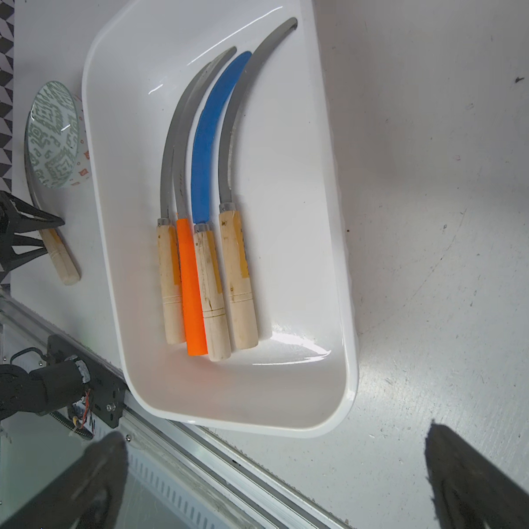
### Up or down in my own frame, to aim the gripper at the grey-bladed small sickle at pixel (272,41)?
The gripper should go up.

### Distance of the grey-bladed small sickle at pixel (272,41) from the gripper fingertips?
0.292 m in a straight line.

